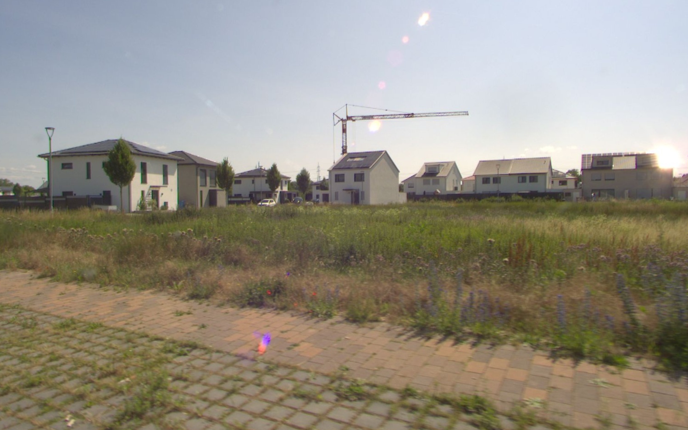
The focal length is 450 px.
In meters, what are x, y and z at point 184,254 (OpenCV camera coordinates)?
(-3.40, 0.80, 9.43)

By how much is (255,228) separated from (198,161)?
47403 mm

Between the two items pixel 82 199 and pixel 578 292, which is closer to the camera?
pixel 578 292

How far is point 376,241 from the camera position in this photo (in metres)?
14.2

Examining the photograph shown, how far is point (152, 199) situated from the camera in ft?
162

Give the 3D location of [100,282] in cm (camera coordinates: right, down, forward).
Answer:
(-420, 111, 753)

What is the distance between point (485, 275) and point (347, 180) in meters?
67.3

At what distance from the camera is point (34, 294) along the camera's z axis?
6758 mm

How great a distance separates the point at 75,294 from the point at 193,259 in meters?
2.49

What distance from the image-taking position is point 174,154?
64035 mm

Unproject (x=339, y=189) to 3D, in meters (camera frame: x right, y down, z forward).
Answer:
(-0.93, -4.25, 75.61)

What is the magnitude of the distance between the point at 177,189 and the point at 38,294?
50.4 metres

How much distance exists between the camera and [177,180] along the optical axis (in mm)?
54379

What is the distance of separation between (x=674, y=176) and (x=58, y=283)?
98635mm

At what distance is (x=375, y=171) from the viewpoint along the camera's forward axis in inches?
2941

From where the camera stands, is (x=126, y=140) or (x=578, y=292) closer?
(x=578, y=292)

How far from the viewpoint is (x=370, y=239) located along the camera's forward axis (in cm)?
1402

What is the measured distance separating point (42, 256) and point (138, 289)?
3954 millimetres

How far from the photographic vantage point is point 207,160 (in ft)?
218

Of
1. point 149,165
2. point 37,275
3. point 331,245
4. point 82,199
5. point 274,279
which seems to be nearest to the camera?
point 274,279

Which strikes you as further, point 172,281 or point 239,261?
point 239,261

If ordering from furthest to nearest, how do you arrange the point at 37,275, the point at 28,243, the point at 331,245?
the point at 331,245
the point at 28,243
the point at 37,275

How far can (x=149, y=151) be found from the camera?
48835mm
